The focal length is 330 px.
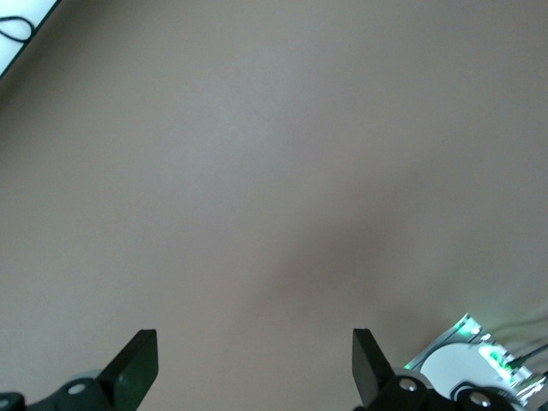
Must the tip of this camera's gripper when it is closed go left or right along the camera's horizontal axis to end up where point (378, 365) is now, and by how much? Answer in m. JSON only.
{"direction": "right", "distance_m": 0.046}

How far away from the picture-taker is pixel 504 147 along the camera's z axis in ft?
1.94

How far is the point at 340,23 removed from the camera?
0.56m

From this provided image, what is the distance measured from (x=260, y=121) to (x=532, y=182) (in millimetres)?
506

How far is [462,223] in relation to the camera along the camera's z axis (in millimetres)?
614

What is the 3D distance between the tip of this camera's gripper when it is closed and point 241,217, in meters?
0.46

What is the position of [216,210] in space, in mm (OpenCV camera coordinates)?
(-112, 2, 615)

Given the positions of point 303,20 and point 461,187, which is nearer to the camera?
point 303,20

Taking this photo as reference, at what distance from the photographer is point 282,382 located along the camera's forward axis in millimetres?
673

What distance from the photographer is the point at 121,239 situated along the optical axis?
2.053 feet

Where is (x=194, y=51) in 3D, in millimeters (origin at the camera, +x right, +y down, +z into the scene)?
(-141, -271, 568)

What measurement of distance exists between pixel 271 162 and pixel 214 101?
14.6cm

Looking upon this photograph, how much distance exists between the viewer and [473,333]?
0.64 meters

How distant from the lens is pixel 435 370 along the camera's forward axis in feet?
2.07

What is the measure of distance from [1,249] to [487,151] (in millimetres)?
926

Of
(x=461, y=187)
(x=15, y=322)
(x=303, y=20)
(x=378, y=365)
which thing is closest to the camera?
(x=378, y=365)

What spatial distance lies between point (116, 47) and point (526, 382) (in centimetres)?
92.6

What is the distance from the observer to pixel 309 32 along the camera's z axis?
1.843 feet

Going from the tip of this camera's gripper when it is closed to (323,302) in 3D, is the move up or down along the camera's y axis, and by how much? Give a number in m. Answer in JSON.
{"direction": "down", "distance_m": 0.119}

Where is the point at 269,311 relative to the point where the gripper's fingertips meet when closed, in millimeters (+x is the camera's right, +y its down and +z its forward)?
(-4, 137, 483)

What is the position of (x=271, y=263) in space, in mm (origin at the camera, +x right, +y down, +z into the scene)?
(-9, 103, 631)

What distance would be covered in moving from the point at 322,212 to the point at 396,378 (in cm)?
51.0

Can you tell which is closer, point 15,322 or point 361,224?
point 361,224

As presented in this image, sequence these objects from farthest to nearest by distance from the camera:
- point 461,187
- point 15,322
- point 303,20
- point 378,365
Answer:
point 15,322
point 461,187
point 303,20
point 378,365

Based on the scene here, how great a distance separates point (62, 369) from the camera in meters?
0.67

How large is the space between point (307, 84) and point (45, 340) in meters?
0.71

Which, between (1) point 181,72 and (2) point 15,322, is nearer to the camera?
(1) point 181,72
